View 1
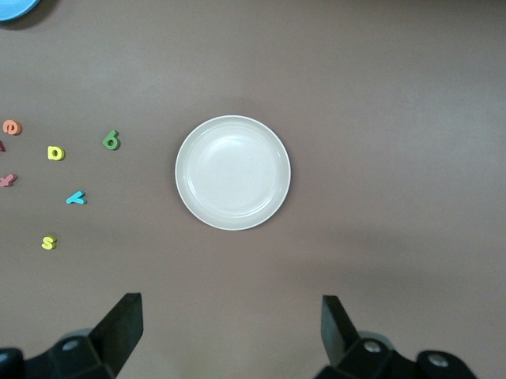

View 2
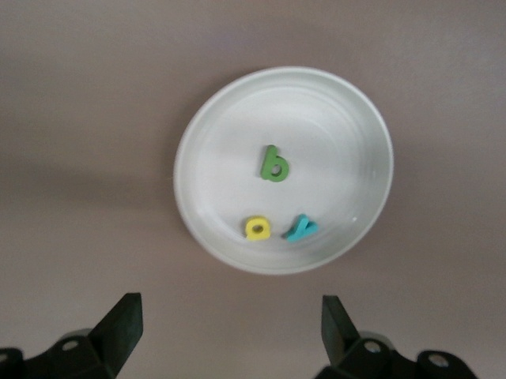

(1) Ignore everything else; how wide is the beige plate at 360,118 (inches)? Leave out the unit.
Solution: 7.8
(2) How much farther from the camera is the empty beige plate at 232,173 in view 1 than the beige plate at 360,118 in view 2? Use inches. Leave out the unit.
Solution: 10.9
